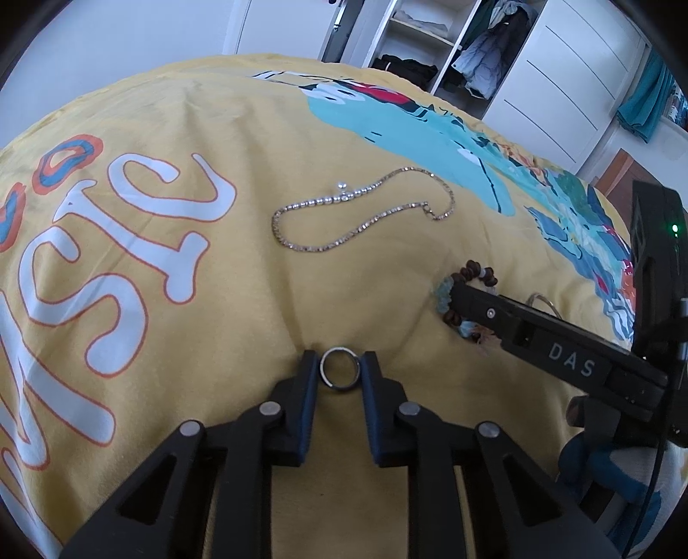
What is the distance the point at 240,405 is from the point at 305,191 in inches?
5.34

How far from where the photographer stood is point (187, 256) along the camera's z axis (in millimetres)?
109

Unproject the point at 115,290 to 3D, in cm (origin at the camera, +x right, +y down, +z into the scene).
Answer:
(-9.8, 0.0, 8.4)

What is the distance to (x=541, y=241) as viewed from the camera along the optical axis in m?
0.266

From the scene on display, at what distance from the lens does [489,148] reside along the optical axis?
1.633 ft

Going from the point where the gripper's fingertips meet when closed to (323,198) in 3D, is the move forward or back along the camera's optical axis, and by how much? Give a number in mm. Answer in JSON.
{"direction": "forward", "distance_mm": 36}

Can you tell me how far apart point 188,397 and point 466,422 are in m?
0.123

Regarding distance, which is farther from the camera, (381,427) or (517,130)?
(517,130)

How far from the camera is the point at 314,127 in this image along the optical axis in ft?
0.749

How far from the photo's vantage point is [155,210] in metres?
0.114

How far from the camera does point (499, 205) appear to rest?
27.2cm

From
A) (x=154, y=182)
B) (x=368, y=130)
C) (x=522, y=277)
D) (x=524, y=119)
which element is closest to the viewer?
(x=154, y=182)

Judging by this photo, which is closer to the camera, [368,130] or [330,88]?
[368,130]

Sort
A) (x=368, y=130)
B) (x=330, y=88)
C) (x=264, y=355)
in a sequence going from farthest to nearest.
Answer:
(x=330, y=88)
(x=368, y=130)
(x=264, y=355)

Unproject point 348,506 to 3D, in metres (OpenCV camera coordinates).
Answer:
(0.003, 0.080, 0.073)

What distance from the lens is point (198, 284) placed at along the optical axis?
0.103 m

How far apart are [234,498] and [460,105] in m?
2.018

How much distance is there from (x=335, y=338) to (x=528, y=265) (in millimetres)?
220

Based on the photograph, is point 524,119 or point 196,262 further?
point 524,119

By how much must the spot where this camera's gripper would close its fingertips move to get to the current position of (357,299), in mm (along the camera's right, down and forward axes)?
(8, -30, 0)

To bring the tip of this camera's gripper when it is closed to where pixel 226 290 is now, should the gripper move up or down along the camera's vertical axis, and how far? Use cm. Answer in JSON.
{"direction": "up", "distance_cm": 3.5}

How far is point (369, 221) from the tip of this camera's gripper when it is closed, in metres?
0.089

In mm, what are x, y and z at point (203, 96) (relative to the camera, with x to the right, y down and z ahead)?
(-159, -224, 214)

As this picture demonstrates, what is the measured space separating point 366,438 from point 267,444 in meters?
0.045

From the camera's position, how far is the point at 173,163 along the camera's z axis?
0.448ft

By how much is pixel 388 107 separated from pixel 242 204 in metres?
0.399

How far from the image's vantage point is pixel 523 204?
1.062ft
